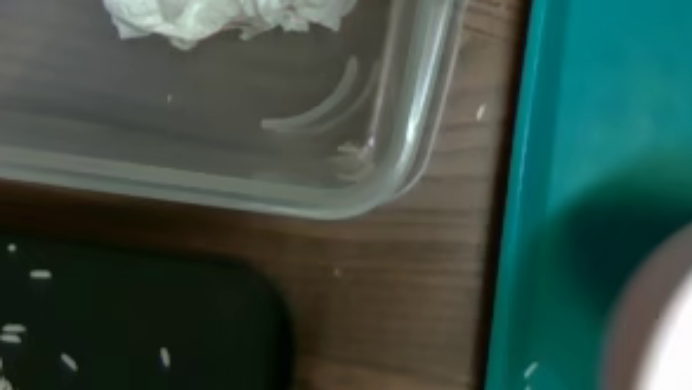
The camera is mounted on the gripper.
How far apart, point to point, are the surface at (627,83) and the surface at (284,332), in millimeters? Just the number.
150
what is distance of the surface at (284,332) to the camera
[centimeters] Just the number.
27.8
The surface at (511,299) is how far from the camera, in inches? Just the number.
10.5
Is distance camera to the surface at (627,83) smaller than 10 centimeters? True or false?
false
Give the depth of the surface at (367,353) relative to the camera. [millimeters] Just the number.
277
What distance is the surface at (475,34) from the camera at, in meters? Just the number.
0.269
